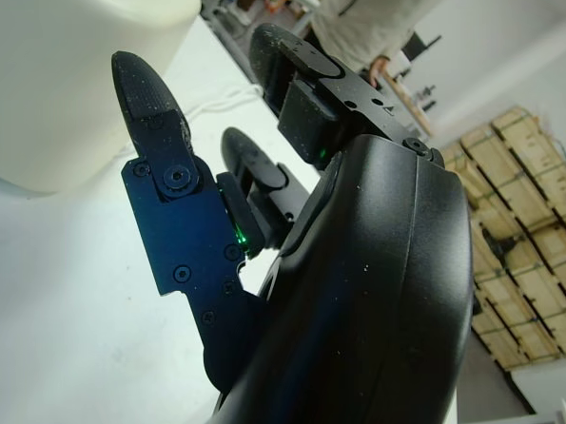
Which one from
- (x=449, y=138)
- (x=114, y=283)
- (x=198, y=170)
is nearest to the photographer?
(x=198, y=170)

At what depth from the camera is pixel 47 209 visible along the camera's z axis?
0.20 meters

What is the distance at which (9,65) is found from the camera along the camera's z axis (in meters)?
0.13

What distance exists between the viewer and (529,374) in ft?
9.41

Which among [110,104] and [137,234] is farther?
[137,234]

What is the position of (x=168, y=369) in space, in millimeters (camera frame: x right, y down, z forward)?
(-86, 118, 215)

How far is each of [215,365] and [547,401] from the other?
13.862ft

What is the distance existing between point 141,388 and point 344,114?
218 millimetres

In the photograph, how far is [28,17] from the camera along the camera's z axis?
11.2 centimetres

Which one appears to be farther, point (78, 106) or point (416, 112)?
point (416, 112)

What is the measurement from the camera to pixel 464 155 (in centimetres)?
254.5

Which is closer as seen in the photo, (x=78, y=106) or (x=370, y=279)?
(x=370, y=279)

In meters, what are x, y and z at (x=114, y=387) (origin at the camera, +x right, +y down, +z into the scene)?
(-0.110, 0.114, 0.184)

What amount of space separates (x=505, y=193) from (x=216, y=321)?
121.37 inches

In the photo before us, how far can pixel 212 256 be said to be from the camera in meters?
0.07

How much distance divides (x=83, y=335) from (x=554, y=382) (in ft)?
13.23

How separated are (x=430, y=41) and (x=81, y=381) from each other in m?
3.67

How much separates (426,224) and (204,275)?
5.3 cm

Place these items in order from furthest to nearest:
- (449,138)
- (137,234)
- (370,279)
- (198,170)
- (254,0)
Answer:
(449,138)
(254,0)
(137,234)
(198,170)
(370,279)

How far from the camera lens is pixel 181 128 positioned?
0.08 meters

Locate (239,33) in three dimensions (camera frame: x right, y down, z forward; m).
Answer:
(-0.404, -1.647, 2.575)

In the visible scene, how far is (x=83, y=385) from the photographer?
17.2cm

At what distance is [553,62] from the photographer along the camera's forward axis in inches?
101.28
